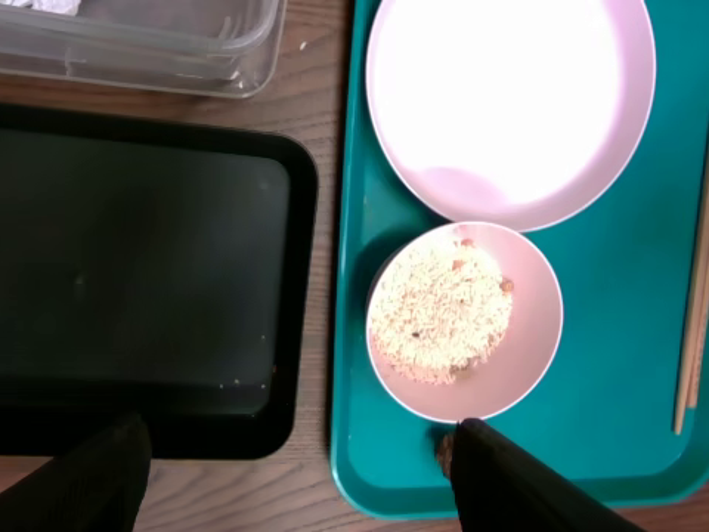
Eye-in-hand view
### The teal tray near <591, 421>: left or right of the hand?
Right.

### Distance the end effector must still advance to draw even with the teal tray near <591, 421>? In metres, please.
Approximately 0.197 m.

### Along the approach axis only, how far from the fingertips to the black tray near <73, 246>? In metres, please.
Approximately 0.190 m.

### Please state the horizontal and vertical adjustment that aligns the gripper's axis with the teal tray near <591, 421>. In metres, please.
Right by 0.215 m, down by 0.186 m.

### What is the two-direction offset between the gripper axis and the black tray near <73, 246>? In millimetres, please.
Left by 136 mm, down by 41 mm.

